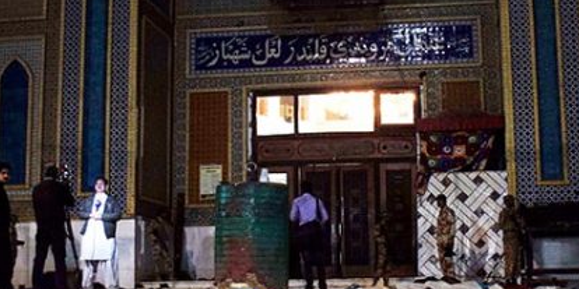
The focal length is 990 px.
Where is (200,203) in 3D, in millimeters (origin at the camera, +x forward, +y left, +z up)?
(14071, 1260, -833)

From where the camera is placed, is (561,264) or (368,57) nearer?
(561,264)

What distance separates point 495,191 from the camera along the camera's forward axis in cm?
1236

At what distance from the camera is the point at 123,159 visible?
12808 millimetres

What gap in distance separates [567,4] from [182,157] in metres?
5.74

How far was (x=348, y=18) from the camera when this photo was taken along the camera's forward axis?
14206mm

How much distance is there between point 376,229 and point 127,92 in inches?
145

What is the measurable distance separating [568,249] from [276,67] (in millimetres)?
4976

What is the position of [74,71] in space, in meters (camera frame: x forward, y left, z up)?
(13.12, 2.84, 0.96)

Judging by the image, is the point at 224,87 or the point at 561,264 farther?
the point at 224,87

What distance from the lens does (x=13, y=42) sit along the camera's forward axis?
13.5 metres

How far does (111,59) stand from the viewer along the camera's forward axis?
1304cm

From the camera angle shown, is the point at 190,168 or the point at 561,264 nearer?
the point at 561,264

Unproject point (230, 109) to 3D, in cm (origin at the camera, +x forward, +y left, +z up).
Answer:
(1424, 86, 51)

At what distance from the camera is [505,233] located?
38.2 feet

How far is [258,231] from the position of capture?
9208 mm

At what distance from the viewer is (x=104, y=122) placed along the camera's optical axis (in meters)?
12.9

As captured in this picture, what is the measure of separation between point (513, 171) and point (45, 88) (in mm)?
6207

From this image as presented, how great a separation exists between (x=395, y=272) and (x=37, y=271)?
5.17m

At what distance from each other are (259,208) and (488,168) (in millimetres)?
4436

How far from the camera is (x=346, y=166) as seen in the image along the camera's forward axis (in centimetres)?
1414
